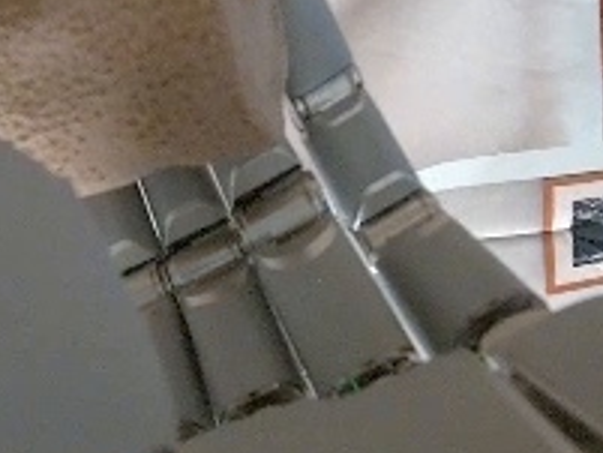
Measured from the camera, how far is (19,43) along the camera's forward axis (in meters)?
0.10

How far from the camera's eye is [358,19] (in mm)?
438

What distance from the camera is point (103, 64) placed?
0.331 feet

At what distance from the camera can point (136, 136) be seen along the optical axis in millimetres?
108

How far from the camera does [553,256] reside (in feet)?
1.60

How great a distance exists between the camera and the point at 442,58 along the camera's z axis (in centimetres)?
44.9

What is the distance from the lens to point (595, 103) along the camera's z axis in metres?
0.47

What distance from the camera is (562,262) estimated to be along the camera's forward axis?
1.603 feet

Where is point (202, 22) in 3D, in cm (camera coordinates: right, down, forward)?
(-1.6, -2.8, 10.0)

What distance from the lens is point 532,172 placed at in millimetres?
472

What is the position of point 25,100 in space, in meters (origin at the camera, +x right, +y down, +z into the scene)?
(-0.045, -0.019, 0.103)
